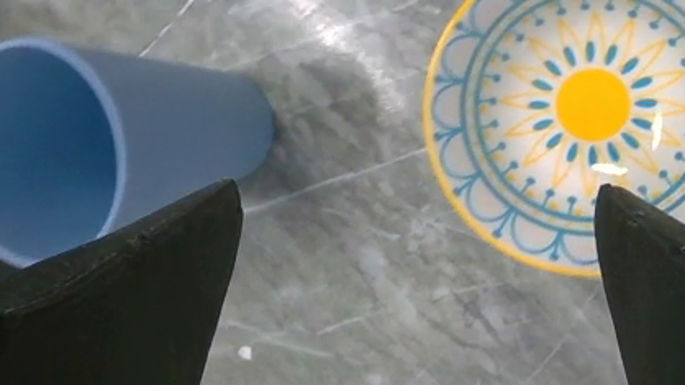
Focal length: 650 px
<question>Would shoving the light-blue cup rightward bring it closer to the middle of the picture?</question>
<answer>Yes.</answer>
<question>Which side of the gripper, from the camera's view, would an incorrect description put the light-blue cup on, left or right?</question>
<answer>Right.</answer>
